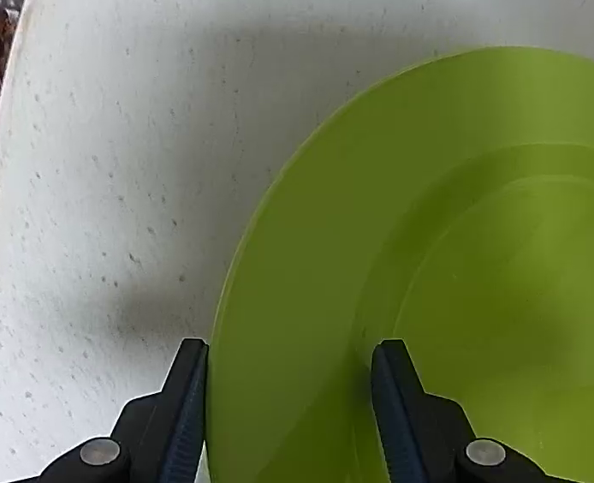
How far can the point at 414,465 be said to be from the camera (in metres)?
0.082

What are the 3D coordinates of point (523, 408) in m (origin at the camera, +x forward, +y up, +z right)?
(0.130, -0.046, 0.062)

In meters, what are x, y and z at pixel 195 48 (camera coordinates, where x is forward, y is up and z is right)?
(0.165, 0.064, -0.034)

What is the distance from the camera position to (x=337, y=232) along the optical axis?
0.410ft

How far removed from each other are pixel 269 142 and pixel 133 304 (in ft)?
0.210

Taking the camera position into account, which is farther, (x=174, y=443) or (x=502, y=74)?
(x=502, y=74)

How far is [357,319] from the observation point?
0.402 feet

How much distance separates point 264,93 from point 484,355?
0.104 metres

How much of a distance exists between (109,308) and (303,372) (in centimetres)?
6.5

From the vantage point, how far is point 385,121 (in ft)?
0.439

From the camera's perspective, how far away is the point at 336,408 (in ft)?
0.380

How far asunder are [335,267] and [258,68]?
0.079m

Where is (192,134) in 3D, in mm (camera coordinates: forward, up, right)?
(159, 33, -33)

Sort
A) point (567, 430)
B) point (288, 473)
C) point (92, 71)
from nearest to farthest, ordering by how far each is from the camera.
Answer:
point (288, 473)
point (567, 430)
point (92, 71)

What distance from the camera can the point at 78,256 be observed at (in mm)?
148

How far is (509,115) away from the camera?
14.2cm

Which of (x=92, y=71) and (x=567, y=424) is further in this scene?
(x=92, y=71)

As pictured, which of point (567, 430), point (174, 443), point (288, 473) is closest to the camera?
point (174, 443)

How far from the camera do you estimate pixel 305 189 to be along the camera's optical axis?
126 mm

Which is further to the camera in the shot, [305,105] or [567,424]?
[305,105]

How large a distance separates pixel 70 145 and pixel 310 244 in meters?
0.088

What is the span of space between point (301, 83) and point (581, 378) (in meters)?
0.127

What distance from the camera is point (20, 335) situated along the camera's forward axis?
0.142m
